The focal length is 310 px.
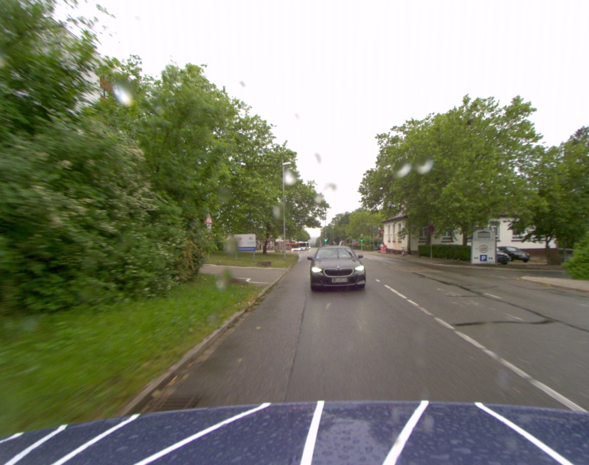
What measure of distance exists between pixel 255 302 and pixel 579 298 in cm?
952

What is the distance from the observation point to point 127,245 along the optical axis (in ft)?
24.0

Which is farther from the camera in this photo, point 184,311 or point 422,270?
point 422,270

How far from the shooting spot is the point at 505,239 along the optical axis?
36789 mm

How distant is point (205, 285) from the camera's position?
11.1 meters

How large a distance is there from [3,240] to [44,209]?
34.7 inches

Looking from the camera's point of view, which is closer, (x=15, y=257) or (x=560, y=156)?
(x=15, y=257)

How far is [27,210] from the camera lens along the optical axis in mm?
4724

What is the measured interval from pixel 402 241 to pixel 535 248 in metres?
16.5

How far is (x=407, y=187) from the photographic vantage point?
24.0 m

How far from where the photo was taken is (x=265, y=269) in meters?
20.0

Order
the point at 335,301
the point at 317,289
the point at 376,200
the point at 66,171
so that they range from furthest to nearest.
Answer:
the point at 376,200 → the point at 317,289 → the point at 335,301 → the point at 66,171

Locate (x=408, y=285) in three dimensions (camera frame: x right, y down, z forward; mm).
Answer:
(4425, 2013, 11272)

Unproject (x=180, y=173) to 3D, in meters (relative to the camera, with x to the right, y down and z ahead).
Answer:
(-3.65, -1.89, 10.62)

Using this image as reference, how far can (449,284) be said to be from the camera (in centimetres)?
1178

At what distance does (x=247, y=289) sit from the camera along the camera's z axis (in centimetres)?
1080

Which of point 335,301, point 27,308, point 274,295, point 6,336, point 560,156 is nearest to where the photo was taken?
point 6,336

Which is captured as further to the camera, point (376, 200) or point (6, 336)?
point (376, 200)

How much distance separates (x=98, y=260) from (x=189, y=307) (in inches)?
78.5

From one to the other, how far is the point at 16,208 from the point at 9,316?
61.4 inches

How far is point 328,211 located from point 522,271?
87.0 feet

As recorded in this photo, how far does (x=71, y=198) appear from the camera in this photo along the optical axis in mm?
6717

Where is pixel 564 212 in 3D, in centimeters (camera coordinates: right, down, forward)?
(1710, -130, 1801)
